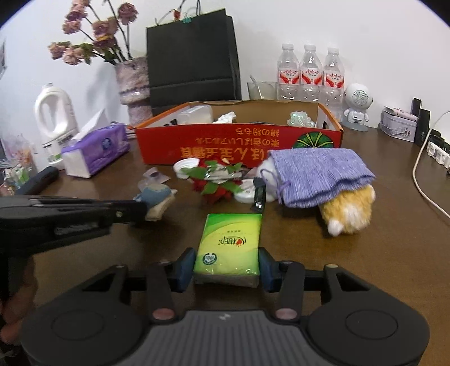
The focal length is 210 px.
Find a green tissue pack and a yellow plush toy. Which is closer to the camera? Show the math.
Green tissue pack: pixel (227, 257), depth ≈ 12.9 cm
Yellow plush toy: pixel (347, 214), depth ≈ 16.1 cm
Comparison: 12.9 < 16.1
Answer: green tissue pack
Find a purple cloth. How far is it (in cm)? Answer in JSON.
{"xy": [313, 176], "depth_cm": 17.8}
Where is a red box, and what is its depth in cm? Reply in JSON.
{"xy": [244, 141], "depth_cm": 27.6}
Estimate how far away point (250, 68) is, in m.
0.523
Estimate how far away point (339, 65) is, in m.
0.408
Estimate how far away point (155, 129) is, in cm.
29.0
